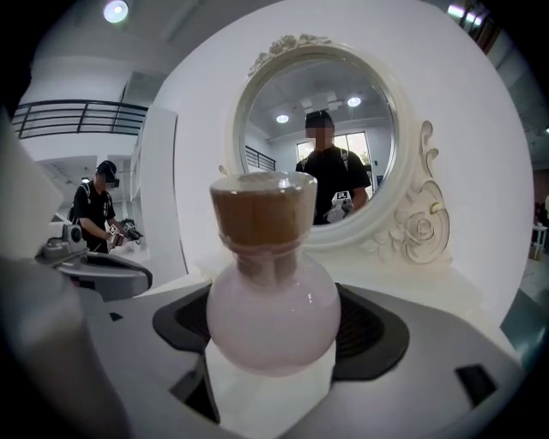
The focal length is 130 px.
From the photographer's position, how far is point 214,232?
52.9 centimetres

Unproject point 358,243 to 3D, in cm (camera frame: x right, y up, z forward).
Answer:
(18.4, -5.1, 25.5)

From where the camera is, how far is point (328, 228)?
0.28m

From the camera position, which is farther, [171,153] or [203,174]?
[171,153]

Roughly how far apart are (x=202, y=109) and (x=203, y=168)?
1.158 feet

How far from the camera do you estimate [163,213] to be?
738mm

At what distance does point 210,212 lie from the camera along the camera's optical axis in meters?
0.52

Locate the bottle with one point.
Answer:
(273,310)

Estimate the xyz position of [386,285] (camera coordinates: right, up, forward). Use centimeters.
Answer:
(21.0, -12.2, 18.6)

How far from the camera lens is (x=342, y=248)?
0.27 metres

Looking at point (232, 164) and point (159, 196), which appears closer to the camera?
point (232, 164)

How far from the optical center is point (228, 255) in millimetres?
470

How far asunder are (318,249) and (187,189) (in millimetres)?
750

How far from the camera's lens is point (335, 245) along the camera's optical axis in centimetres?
27.4

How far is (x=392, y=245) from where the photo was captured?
0.22 metres

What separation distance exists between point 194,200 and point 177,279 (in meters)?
0.40

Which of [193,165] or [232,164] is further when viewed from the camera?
[193,165]

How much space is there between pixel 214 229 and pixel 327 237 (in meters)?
0.45
